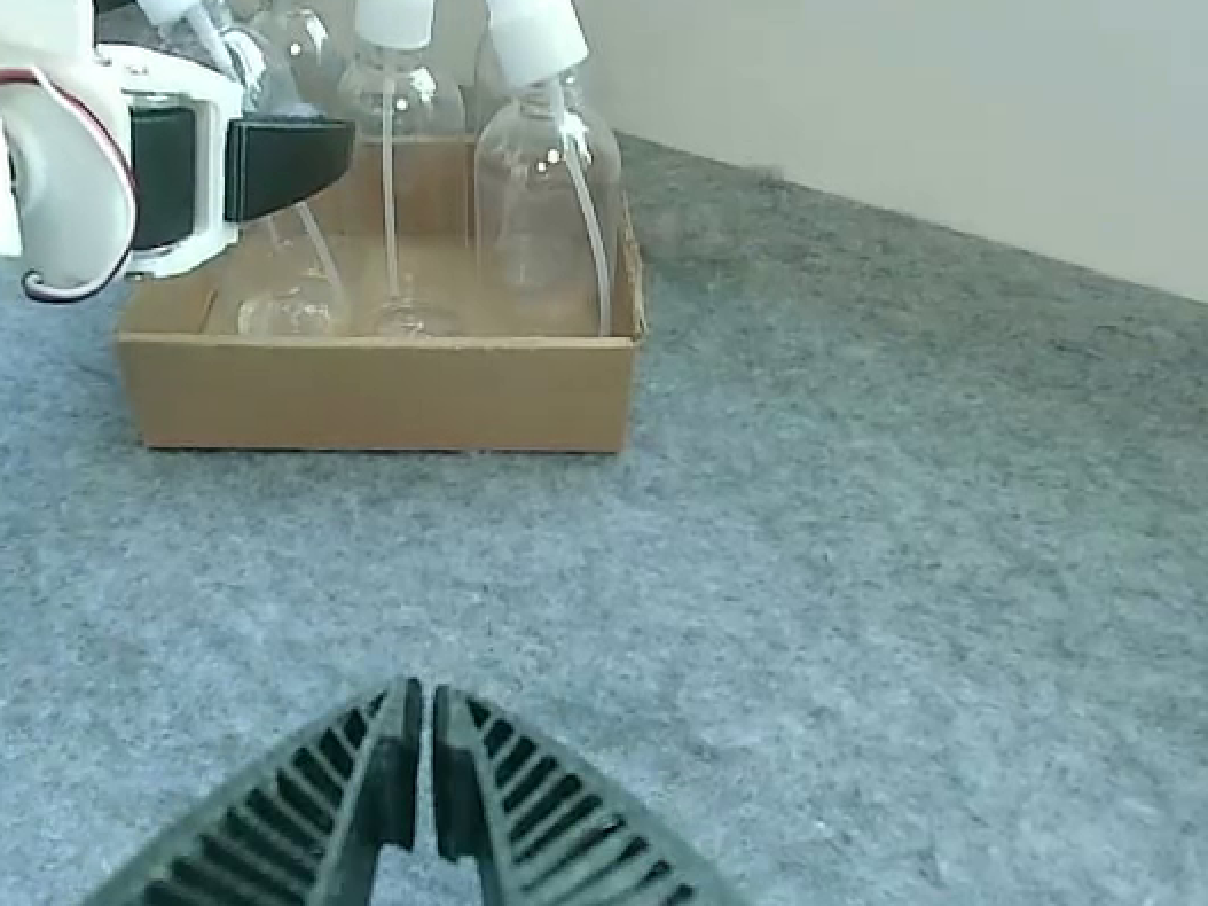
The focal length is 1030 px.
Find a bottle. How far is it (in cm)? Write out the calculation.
Position in the image: (548, 161)
Edge pixels: (477, 145), (615, 145)
Size in the image = 615 - 477 = 138 px
Physical size ~ 3.8 cm
Depth = focal length * physical size / size in the image = 1030 * 3.8 / 138 = 28.4 cm
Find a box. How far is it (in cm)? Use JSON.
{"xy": [212, 386], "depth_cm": 30.4}
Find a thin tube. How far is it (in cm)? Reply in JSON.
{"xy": [553, 88], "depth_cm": 27.0}
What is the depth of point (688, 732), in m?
0.243
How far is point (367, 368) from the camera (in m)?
0.299
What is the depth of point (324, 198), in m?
0.414
